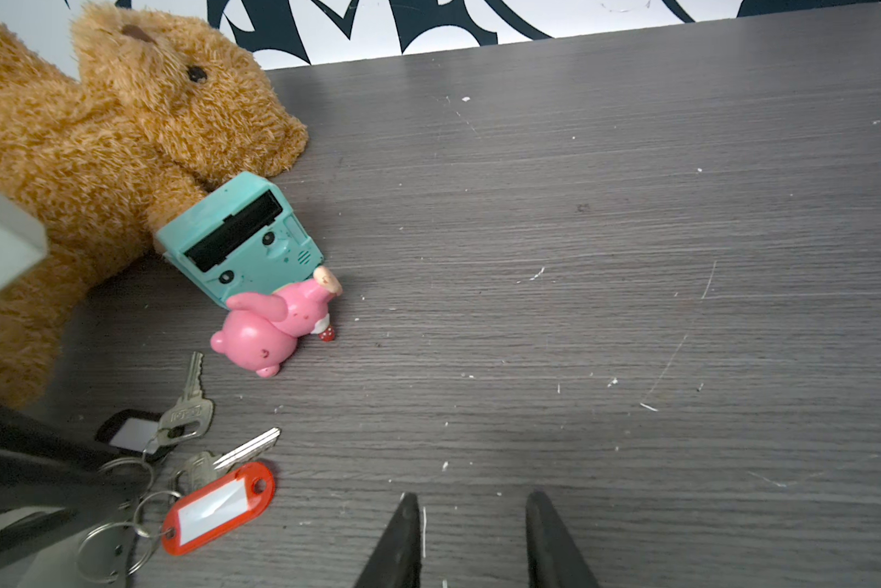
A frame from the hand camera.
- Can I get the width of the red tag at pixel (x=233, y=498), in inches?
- About 0.9 inches across.
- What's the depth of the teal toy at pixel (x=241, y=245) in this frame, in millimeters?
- Close to 203 millimeters.
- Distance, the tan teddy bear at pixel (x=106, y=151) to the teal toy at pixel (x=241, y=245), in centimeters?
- It's about 12.5 centimeters.
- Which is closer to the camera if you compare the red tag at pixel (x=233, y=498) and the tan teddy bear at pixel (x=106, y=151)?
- The red tag is in front.
